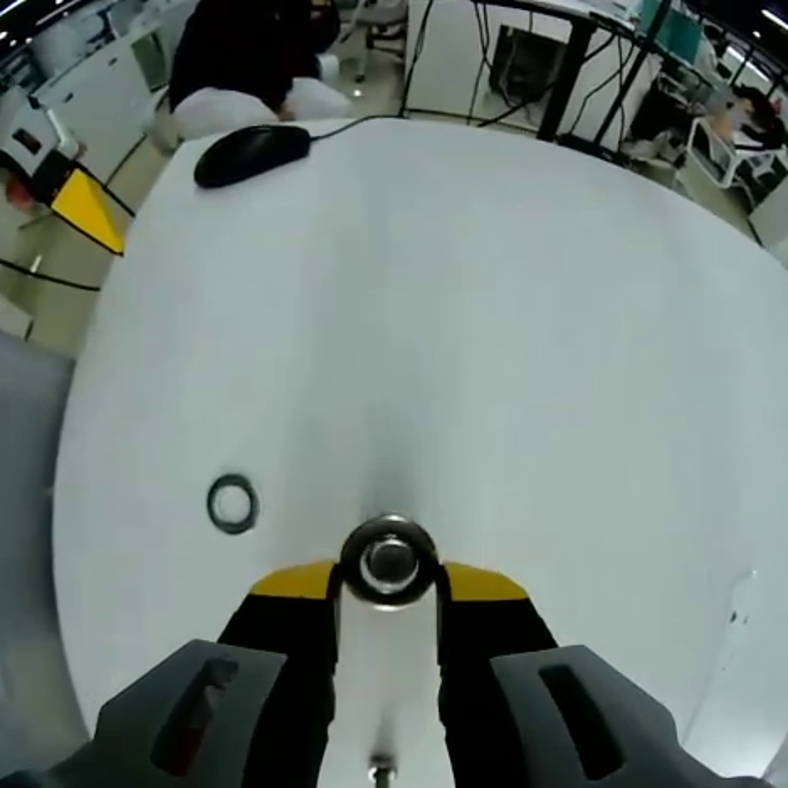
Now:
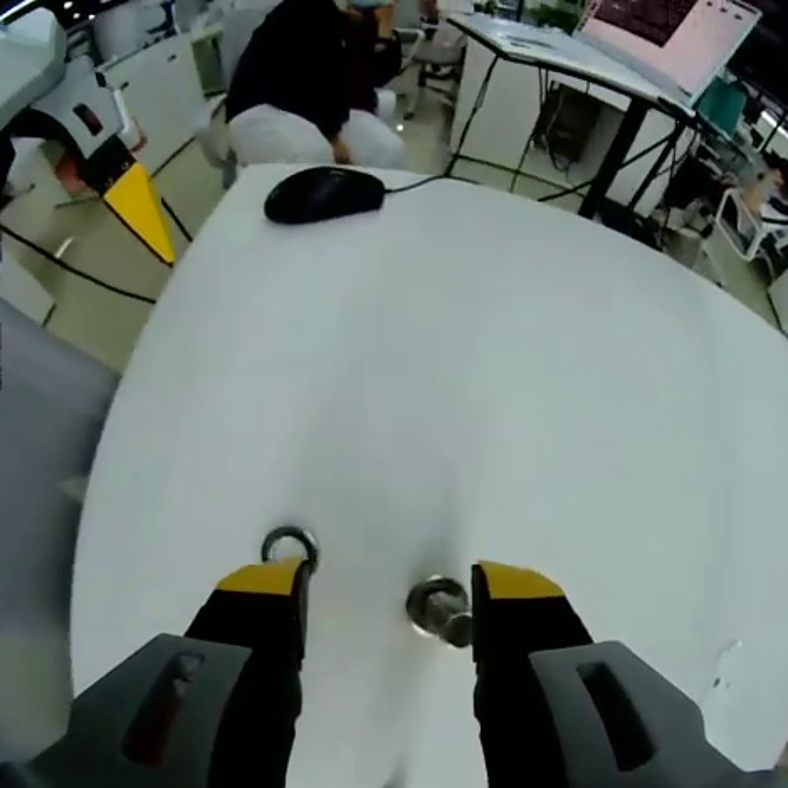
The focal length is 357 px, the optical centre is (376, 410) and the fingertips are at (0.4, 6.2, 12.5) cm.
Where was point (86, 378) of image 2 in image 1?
[44, 370]
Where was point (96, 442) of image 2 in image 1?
[59, 429]
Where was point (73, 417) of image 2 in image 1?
[34, 408]
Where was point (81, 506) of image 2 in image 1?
[52, 496]
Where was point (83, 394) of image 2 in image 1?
[42, 384]
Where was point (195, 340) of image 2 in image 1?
[138, 313]
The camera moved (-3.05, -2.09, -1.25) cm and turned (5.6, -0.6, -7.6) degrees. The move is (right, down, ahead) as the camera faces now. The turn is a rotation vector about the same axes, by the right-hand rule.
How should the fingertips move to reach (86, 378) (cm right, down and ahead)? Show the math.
In image 1: (44, 370)
Lens distortion: too large to triangulate
Depth by eye ≈ 21.1 cm
Right of the camera ≈ -22.8 cm
Down from the camera ≈ -2.5 cm
Offset = (right, down, depth) − fingertips = (-22.8, -2.5, 21.1) − (0.4, 6.2, 12.5) = (-23.2, -8.7, 8.6) cm
Between the fingers? no
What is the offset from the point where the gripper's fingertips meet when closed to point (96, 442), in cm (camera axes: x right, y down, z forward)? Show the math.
In image 1: (59, 429)
Lens distortion: too large to triangulate
Depth by eye ≈ 22.3 cm
Right of the camera ≈ -22.7 cm
Down from the camera ≈ 2.6 cm
Offset = (right, down, depth) − fingertips = (-22.7, 2.6, 22.3) − (0.4, 6.2, 12.5) = (-23.1, -3.6, 9.8) cm
Between the fingers? no
